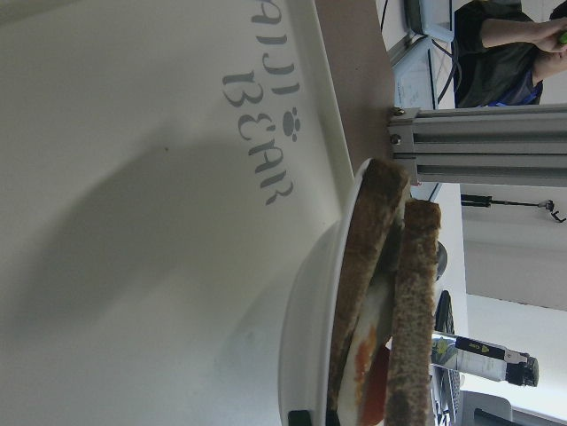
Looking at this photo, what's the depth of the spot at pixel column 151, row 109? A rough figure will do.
16 centimetres
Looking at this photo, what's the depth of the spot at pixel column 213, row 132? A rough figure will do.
19 centimetres
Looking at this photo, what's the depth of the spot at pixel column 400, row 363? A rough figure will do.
14 centimetres
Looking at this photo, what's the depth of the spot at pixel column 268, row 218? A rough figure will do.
24 centimetres
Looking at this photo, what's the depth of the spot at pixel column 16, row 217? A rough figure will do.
13 centimetres
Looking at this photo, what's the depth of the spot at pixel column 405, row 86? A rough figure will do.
66 centimetres
